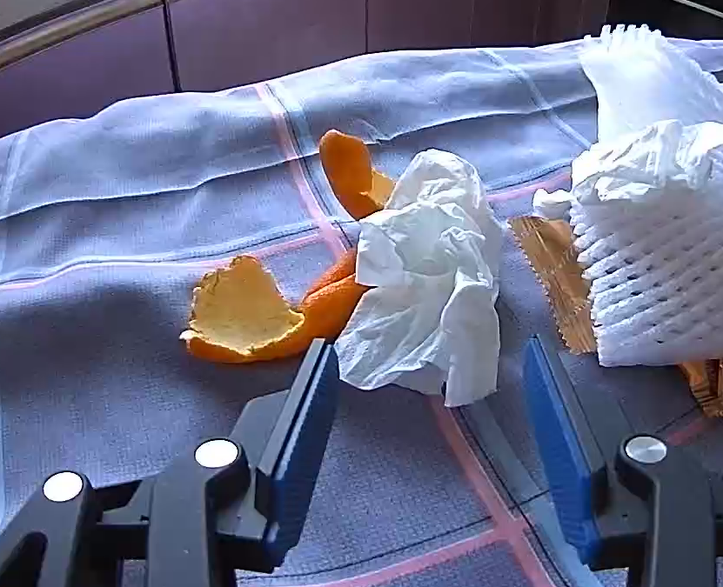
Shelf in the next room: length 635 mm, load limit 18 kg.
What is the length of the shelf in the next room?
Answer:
The shelf is 635 mm long.
Tell me the distance between the point at (152,490) and the orange peel at (249,317).
Answer:
Estimated: 0.112 metres.
What distance separates the orange peel at (249,317) from the camera?
Answer:
It's about 0.186 metres away.
depth of the crumpled white tissue at (432,286)
Answer:
It's about 0.174 metres away.
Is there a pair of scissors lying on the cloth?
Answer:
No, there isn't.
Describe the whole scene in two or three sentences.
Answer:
Orange peel and a crumpled white tissue lie on a greyish-blue cloth with pink and pale blue stripes. To the right are white foam netting, more crumpled white tissue and shiny golden-brown wrapper material. Two dark gripper fingers with blue inner pads reach in from the bottom.
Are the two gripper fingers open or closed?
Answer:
The gripper fingers are open.
